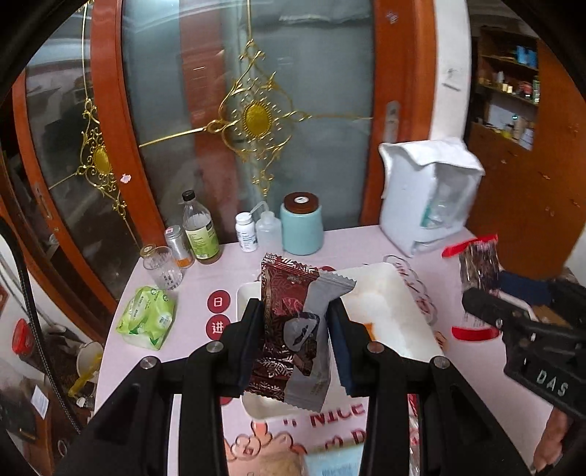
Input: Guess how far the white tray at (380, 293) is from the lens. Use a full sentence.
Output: Relative to the camera, the white tray at (380, 293) sits at a depth of 46.5 cm.
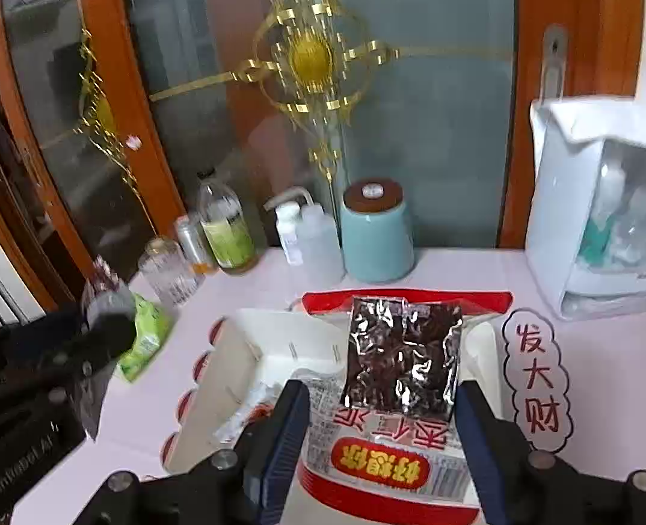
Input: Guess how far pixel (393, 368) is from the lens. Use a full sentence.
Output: Relative to the camera, pixel (393, 368) sits at a depth of 11.7 cm.
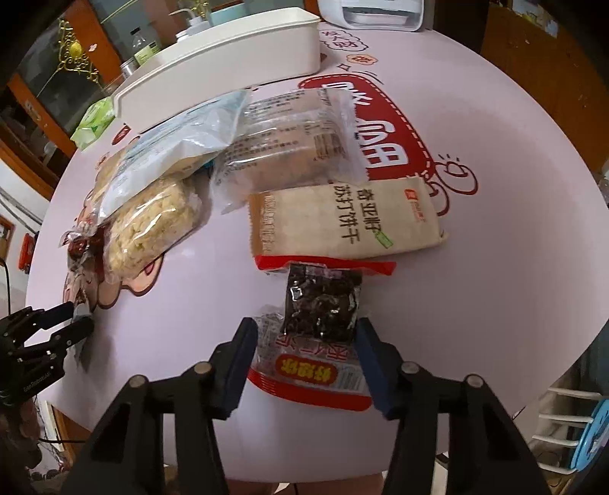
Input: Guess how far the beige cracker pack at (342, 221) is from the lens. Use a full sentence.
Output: Relative to the camera, the beige cracker pack at (342, 221) sits at a depth of 13.8 cm.
